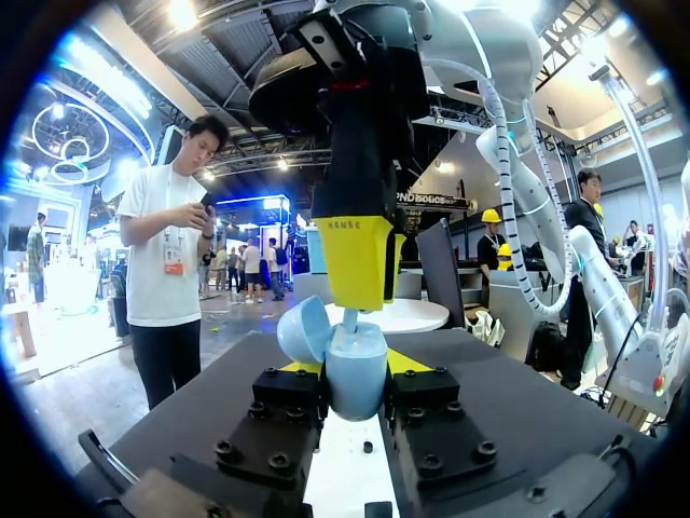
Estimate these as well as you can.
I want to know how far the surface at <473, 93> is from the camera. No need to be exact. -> 6 ft.
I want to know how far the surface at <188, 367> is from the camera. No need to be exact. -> 2 ft.
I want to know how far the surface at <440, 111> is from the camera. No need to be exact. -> 10 ft.
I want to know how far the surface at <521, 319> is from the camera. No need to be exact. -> 5 ft.
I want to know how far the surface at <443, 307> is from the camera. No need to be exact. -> 4 ft.
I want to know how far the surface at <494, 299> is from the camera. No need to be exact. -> 6 ft.
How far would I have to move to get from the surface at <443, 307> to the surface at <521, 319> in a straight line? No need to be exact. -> 4 ft.
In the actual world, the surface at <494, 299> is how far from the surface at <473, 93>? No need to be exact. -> 8 ft.
